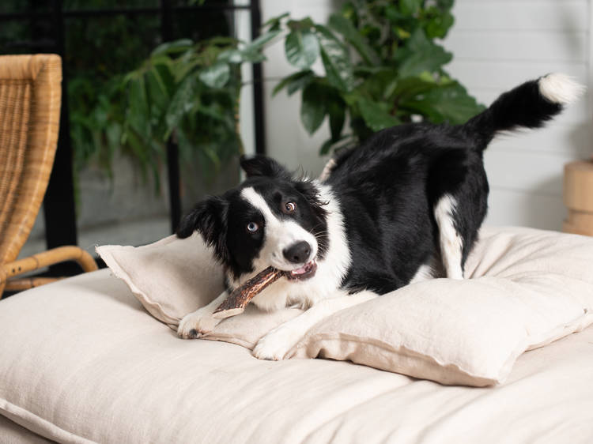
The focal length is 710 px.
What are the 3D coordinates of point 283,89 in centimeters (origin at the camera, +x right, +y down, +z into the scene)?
(-7, -76, 405)

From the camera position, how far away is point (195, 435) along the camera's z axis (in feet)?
4.36

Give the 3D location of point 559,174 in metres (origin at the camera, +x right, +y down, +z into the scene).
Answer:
(1.33, -0.24, 3.58)

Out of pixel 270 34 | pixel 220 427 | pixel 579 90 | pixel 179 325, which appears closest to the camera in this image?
pixel 220 427

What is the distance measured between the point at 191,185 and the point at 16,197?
1.65 meters

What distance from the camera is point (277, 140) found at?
414cm

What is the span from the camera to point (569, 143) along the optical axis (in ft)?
11.6

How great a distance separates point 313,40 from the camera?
3.09 metres

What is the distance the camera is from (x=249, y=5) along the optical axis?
3994 millimetres

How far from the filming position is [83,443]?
1.47 m

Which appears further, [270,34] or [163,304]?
[270,34]

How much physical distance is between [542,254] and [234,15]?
2550mm

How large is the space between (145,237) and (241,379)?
2.55 meters

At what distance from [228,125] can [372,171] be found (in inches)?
83.4

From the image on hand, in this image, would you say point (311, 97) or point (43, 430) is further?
point (311, 97)

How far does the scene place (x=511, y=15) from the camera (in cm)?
361

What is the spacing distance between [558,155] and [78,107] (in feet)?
7.87

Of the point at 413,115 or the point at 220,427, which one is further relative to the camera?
the point at 413,115

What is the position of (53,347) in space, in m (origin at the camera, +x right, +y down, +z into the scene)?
(-0.57, 0.29, 1.66)

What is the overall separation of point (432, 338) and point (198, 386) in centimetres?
48

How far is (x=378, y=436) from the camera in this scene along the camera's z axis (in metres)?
1.22

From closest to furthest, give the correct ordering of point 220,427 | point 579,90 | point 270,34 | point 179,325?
point 220,427
point 179,325
point 579,90
point 270,34

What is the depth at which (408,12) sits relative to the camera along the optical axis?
342 centimetres
